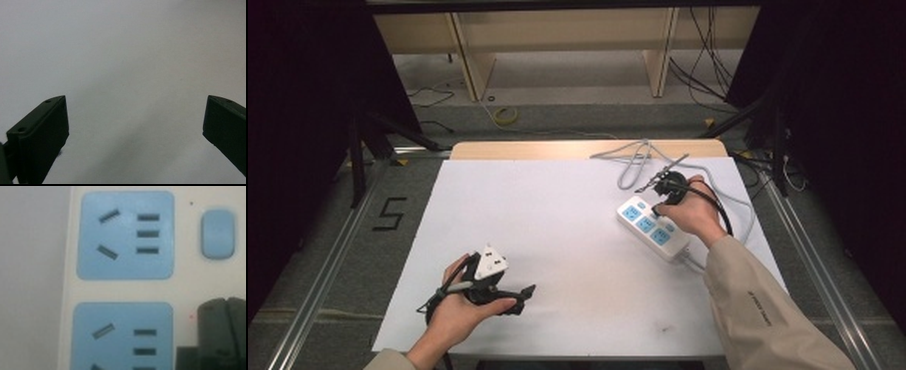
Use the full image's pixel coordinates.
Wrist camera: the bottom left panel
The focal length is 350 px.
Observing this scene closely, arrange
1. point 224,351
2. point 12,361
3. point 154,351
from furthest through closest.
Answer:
point 12,361
point 154,351
point 224,351

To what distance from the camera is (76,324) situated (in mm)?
125

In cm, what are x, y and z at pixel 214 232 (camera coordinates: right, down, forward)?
(3.3, -1.7, 12.3)

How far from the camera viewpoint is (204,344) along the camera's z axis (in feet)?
0.253

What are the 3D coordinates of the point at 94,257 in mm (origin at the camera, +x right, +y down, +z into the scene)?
(-9, -7, 130)

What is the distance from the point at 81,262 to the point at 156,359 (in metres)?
0.043

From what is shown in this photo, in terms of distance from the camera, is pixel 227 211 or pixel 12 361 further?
pixel 12 361

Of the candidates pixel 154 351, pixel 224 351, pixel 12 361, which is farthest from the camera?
pixel 12 361

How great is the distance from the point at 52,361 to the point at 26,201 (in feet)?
0.242

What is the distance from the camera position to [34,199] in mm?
174

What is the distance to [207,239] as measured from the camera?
0.123 meters

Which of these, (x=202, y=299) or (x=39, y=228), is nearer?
(x=202, y=299)

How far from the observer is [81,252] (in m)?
0.132

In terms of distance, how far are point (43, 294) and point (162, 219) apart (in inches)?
2.55

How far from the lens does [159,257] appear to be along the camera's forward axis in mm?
126

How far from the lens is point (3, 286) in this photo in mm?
165

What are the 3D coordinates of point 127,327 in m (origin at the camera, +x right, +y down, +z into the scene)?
(0.002, 0.017, 0.121)

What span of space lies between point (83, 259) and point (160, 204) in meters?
0.034

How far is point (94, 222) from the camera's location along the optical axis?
0.439 feet

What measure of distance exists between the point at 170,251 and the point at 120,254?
1.8cm

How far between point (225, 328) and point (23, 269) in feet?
0.357

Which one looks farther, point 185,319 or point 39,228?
point 39,228

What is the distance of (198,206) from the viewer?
0.128m
